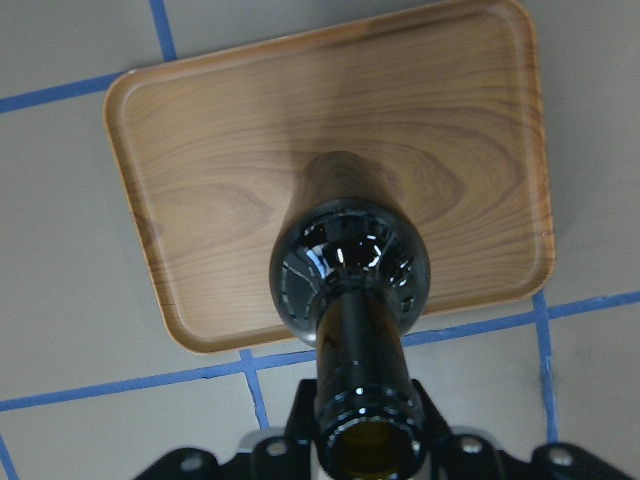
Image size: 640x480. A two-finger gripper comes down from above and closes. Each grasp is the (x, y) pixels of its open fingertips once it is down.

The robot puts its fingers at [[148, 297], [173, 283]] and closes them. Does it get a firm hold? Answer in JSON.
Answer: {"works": true}

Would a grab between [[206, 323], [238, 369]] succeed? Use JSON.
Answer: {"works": true}

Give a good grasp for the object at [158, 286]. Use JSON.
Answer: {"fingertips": [[140, 289], [176, 271]]}

